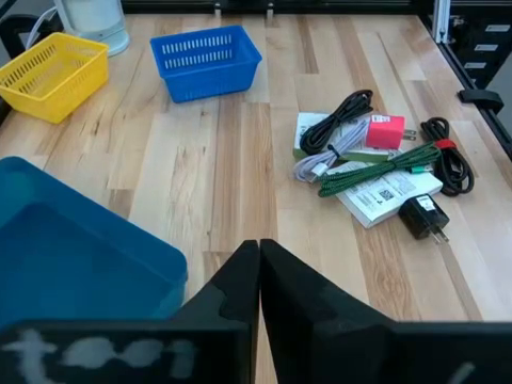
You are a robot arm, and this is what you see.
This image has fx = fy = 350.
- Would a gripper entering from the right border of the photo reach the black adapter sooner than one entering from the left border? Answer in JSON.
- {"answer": "yes"}
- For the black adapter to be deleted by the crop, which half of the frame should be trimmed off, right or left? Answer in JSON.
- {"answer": "right"}
